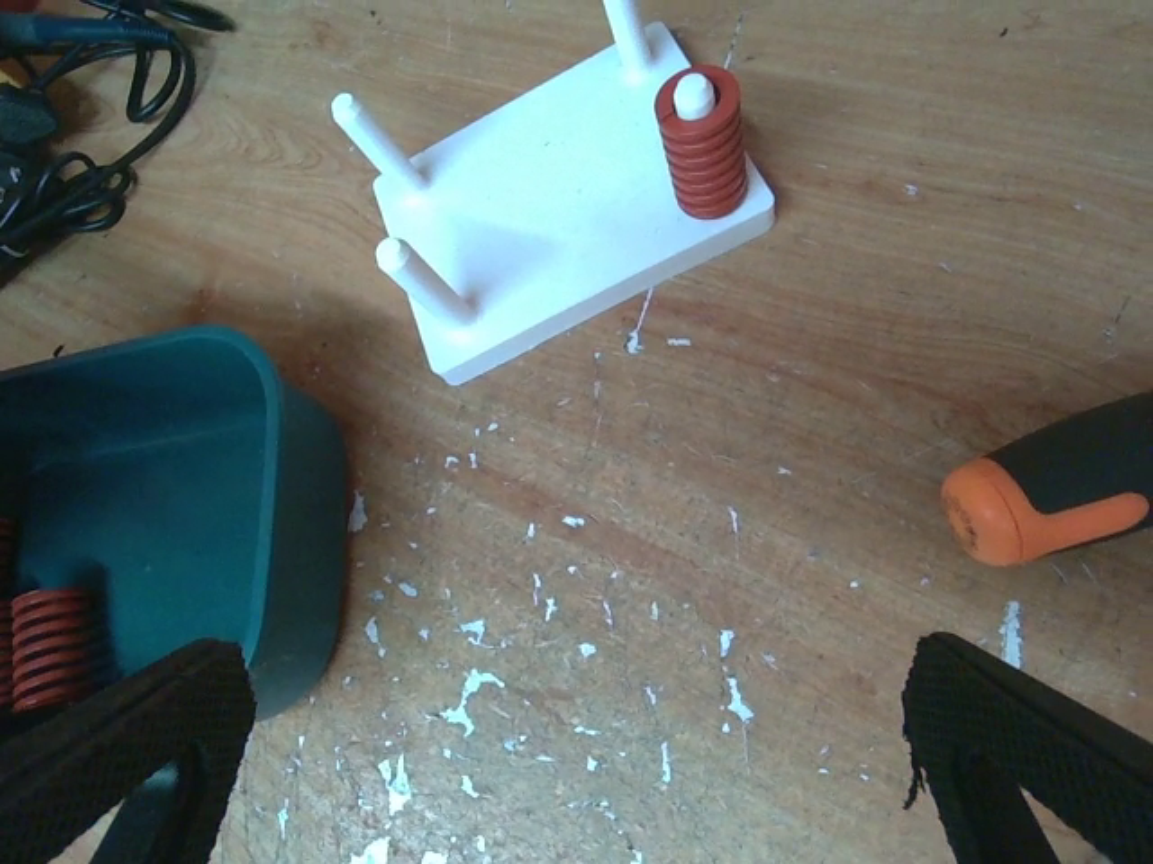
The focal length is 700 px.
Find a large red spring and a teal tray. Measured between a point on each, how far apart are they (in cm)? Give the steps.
Large red spring: at (703, 148), depth ≈ 24.8 cm
Teal tray: at (173, 481), depth ≈ 34.5 cm
Difference in the image plane ≈ 27.5 cm
Depth difference = 34.5 − 24.8 = 9.7 cm
Total distance = √(difference in the image plane² + depth difference²) = √(27.5² + 9.7²) = 29.2 cm
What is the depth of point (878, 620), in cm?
23.8
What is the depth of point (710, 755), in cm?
24.1
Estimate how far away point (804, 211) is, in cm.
29.1
